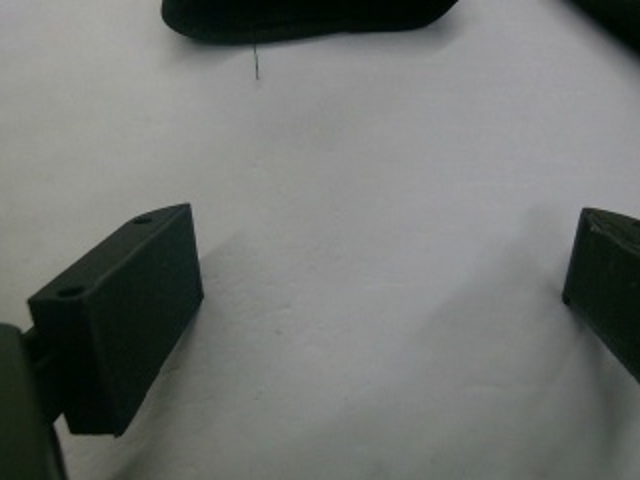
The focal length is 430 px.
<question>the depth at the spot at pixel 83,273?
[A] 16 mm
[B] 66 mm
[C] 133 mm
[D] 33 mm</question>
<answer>B</answer>
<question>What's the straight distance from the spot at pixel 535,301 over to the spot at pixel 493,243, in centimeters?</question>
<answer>1.6 cm.</answer>
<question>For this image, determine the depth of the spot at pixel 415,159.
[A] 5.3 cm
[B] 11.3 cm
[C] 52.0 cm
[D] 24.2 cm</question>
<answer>B</answer>
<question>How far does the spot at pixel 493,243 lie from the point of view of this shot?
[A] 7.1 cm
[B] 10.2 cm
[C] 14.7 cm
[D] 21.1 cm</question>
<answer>B</answer>
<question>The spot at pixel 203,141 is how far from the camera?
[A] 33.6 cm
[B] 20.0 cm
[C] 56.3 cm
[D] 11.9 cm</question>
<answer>D</answer>
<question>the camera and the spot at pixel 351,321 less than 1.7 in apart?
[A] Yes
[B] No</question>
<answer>B</answer>
